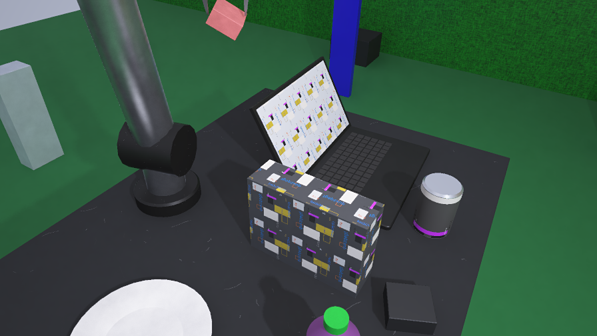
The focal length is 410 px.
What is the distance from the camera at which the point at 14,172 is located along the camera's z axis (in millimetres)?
2233

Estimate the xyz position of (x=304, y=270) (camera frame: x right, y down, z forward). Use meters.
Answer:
(0.010, 0.178, 0.710)

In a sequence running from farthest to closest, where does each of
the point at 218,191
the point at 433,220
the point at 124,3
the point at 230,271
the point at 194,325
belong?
the point at 218,191 > the point at 433,220 > the point at 230,271 > the point at 194,325 > the point at 124,3

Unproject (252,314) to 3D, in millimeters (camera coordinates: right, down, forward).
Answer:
(-72, 232, 645)

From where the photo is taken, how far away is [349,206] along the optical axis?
61.7 cm

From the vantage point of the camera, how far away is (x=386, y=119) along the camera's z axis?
2.82 metres

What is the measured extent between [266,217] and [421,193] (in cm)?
29.5

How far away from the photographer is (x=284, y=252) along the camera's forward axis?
71.4cm

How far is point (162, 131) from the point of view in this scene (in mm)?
730

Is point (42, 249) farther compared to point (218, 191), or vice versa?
point (218, 191)

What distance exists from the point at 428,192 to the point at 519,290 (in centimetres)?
125.7

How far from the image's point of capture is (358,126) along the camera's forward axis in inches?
44.51

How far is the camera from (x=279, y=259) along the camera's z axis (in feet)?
2.41

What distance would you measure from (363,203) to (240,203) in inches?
12.68

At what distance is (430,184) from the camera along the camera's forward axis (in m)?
0.75

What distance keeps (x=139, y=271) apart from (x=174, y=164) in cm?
19.8

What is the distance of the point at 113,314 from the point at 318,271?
0.33 m

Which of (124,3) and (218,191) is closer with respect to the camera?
(124,3)

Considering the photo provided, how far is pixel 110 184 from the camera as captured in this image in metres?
2.17

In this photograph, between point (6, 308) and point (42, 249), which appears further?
point (42, 249)

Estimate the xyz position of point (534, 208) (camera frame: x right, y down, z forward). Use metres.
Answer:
(1.221, 0.209, 2.110)

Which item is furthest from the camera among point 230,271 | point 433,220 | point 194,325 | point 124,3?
point 433,220

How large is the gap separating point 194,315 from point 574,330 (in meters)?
1.56
